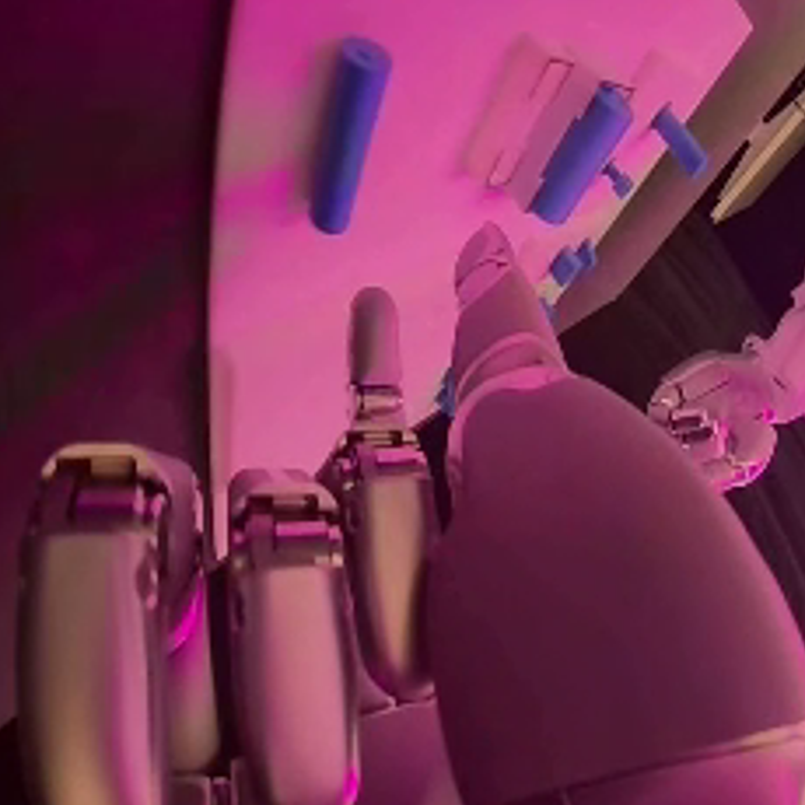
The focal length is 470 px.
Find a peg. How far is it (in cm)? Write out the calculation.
Position in the image: (355, 138)
Endpoints: (322, 228), (370, 38)
Apparent span = sqrt((370 - 322)**2 + (228 - 38)**2) = 196 px
Real span ~ 4.8 cm
Depth = focal length * real span / apparent span = 470 * 4.8 / 196 = 11.5 cm
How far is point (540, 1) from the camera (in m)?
0.14
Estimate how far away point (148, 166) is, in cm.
9.6
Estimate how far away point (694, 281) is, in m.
2.04
